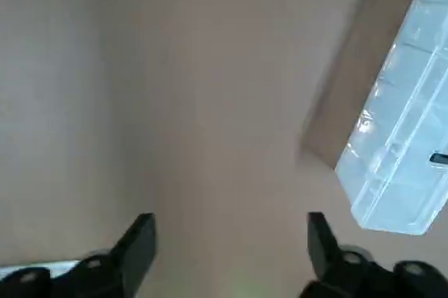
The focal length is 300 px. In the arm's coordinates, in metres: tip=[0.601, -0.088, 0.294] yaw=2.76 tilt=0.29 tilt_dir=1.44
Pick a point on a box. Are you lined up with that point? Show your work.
Box: at (424, 150)
Spot straight below the gripper: (229, 70)
Gap right in the image ~ 0.255 m
Gap up in the image ~ -0.092 m
Image right, in the arm's axes = (cos(yaw), sin(yaw)) = (cos(2.76), sin(2.76)) = (-0.928, 0.372)
Image up, in the arm's axes = (-sin(yaw), cos(yaw)) = (-0.372, -0.928)
Move = gap right * image right + gap up * image up = 0.255 * (-0.928, 0.372) + (-0.092) * (-0.372, -0.928) = (-0.202, 0.180) m
Target = tip + move = (0.601, -0.088) + (-0.202, 0.180) = (0.399, 0.092) m
Distance to move = sqrt((-0.202)**2 + 0.180**2) = 0.271 m
Lined up (within 0.02 m)? 0.271 >= 0.02, so no
